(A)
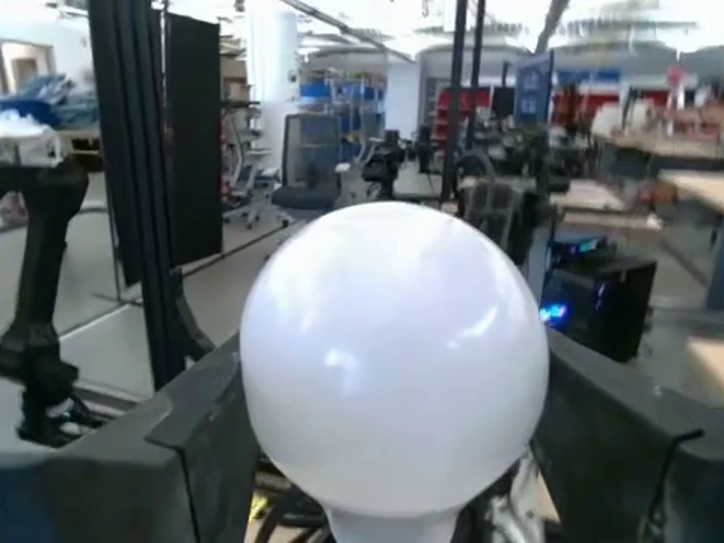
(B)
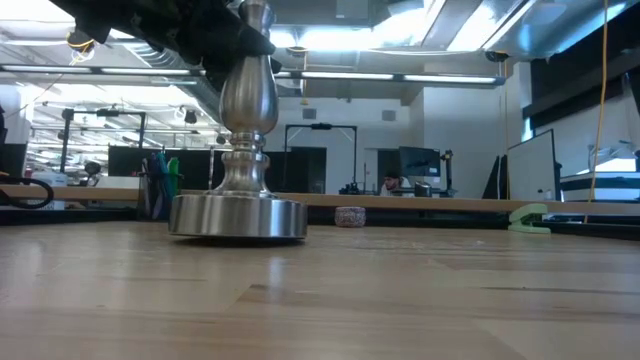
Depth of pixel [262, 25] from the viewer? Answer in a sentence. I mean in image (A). Measured from the camera, pixel [262, 25] is 4.37 m away.
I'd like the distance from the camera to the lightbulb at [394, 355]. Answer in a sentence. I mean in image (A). The range from the camera to the lightbulb at [394, 355] is 0.08 m.
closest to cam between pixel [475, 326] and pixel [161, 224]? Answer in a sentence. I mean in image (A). Comparing pixel [475, 326] and pixel [161, 224], the smaller distance from the camera belongs to pixel [475, 326].
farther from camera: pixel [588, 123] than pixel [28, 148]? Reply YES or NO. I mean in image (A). YES
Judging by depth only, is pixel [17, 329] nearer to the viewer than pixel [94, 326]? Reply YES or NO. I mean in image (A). YES
